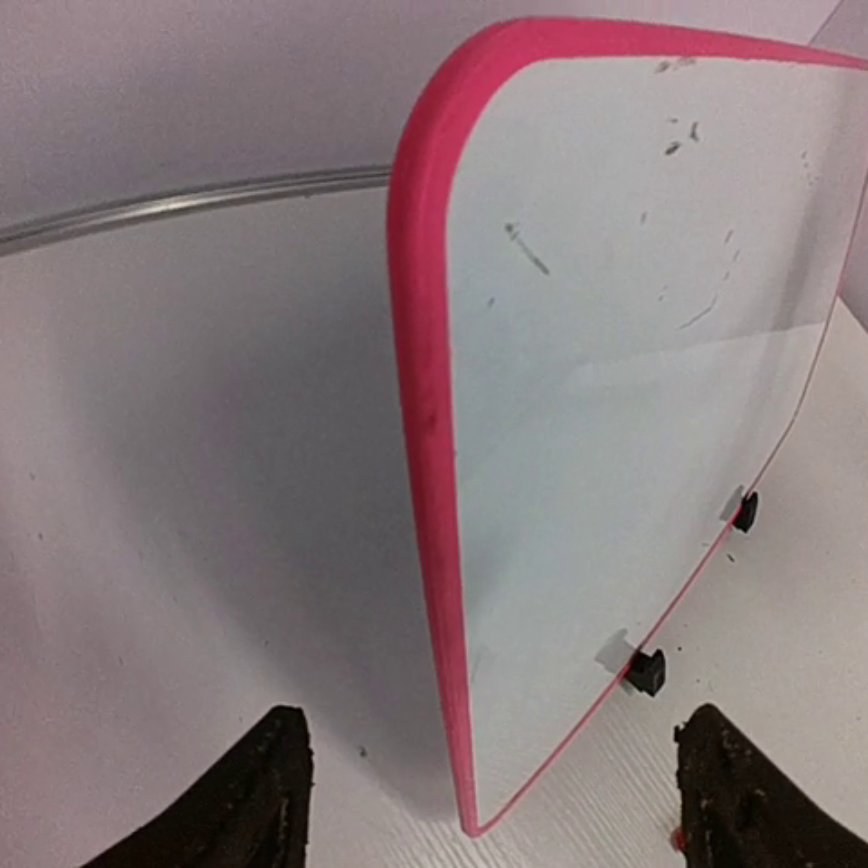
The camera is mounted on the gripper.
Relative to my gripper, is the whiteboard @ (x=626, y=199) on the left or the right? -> right
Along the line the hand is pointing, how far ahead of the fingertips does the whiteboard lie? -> 4.5 centimeters
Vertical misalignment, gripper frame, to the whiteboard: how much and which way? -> up: 7.9 centimeters
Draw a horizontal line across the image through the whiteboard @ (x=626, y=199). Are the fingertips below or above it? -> below
